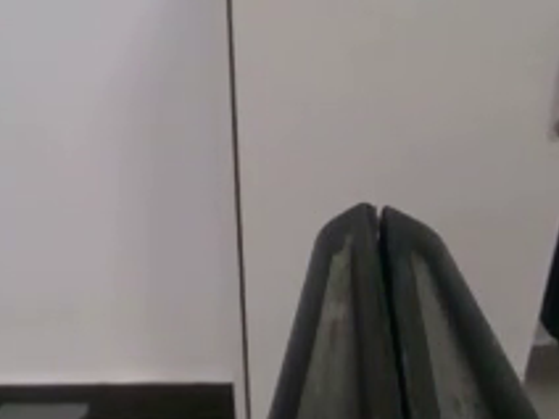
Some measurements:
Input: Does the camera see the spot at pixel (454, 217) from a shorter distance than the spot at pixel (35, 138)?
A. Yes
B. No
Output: A. Yes
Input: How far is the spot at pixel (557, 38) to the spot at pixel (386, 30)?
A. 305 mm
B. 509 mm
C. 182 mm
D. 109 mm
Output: D. 109 mm
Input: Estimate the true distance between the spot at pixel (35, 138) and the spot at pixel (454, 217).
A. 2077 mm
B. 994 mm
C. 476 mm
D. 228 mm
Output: C. 476 mm
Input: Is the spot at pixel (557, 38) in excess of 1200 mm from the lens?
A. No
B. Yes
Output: A. No
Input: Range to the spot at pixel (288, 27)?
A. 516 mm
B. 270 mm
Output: A. 516 mm
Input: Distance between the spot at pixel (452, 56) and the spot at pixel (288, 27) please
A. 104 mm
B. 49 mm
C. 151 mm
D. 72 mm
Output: A. 104 mm
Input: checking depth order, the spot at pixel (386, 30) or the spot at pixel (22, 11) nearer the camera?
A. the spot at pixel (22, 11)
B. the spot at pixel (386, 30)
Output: B. the spot at pixel (386, 30)
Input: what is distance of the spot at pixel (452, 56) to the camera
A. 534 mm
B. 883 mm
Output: A. 534 mm
